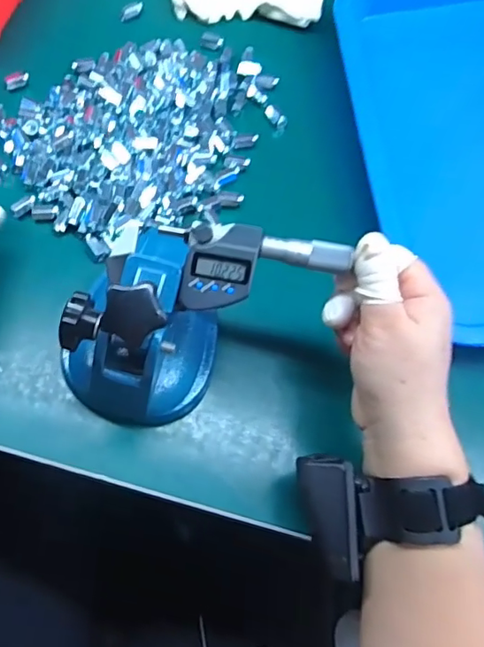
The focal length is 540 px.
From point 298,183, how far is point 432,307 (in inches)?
7.83

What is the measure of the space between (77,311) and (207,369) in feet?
0.361

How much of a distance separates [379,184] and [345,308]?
163 millimetres

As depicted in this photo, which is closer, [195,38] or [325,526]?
[325,526]

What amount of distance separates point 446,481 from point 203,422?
15.1cm

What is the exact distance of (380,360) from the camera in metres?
0.325

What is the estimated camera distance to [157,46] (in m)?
0.520

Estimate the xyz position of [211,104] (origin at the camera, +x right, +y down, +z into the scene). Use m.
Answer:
(-0.033, -0.203, 0.501)

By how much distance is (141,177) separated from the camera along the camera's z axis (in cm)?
43.5

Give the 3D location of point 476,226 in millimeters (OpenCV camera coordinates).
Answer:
(203, -88, 535)

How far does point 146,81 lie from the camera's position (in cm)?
48.6

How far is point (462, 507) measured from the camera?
315mm

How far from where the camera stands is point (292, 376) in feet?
1.344

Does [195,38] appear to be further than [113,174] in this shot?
Yes

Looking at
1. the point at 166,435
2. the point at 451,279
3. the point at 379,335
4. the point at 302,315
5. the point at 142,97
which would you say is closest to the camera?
the point at 379,335

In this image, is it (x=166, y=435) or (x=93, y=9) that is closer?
(x=166, y=435)

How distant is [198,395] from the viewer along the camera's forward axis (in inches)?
15.14

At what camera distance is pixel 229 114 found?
0.505 m

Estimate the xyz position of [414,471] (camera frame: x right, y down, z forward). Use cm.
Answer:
(9.0, 8.2, 31.8)

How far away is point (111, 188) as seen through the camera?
42.8cm

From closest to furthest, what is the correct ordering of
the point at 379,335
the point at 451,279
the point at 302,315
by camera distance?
the point at 379,335
the point at 302,315
the point at 451,279

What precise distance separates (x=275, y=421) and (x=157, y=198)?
201 mm

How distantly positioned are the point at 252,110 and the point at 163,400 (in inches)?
11.87
